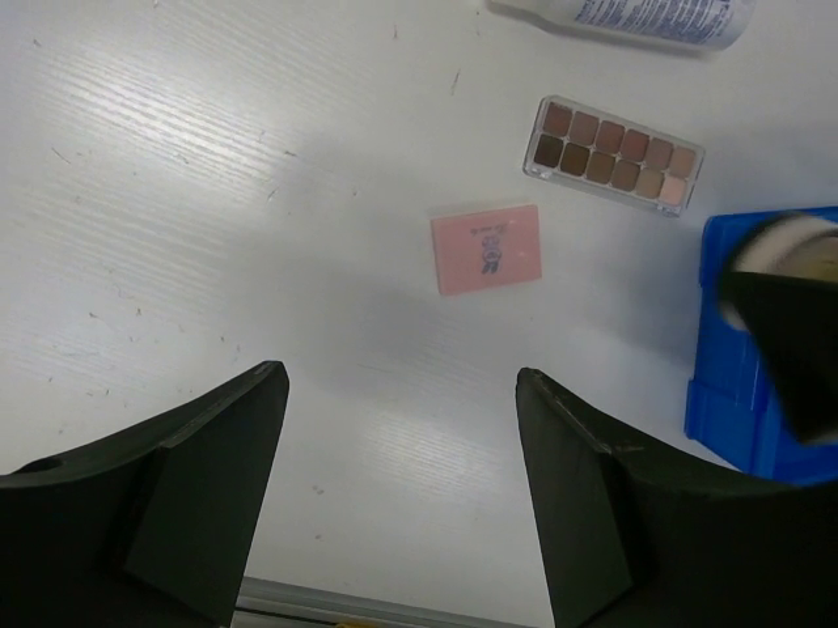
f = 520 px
**Question:** how wide would u say the brown eyeshadow palette located at 585,147 is
Use mm.
**Answer:** approximately 50 mm

**Question:** dist the blue bin located at 735,415 to the brown eyeshadow palette located at 585,147? Use mm.
**Answer:** approximately 228 mm

